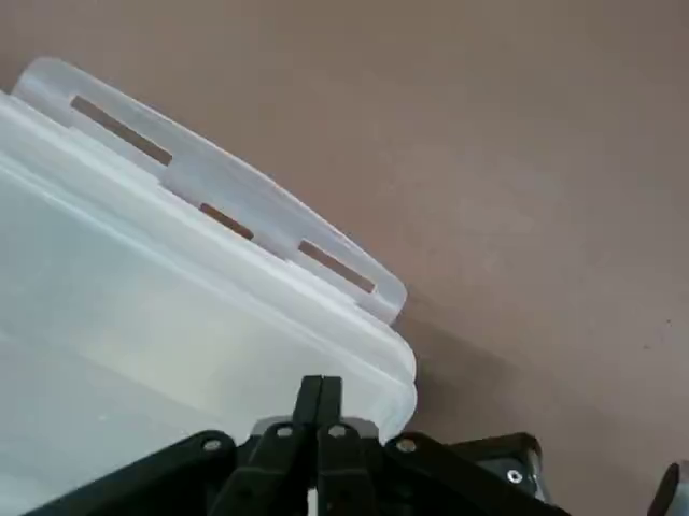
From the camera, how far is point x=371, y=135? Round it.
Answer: Roughly 11 inches.
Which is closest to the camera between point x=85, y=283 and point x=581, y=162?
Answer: Point x=85, y=283.
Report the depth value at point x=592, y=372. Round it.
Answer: Roughly 14 inches.
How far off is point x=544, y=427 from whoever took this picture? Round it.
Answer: Roughly 14 inches.
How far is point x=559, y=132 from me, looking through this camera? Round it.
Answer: Roughly 12 inches.
